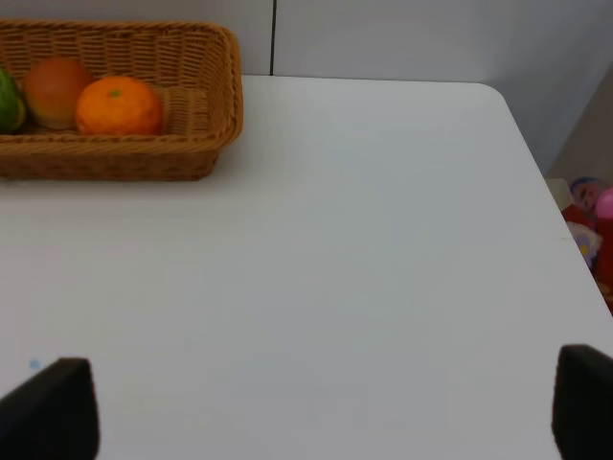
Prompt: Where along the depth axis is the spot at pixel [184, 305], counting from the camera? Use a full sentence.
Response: The depth of the spot at pixel [184, 305] is 44.9 centimeters.

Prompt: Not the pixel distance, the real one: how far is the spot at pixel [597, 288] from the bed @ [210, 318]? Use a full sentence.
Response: I can't spot any bed.

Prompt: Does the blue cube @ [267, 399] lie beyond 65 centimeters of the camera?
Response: I don't see any blue cube in this image.

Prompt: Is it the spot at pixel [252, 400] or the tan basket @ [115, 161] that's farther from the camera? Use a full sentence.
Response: Of the spot at pixel [252, 400] and the tan basket @ [115, 161], the more remote from the camera is the tan basket @ [115, 161].

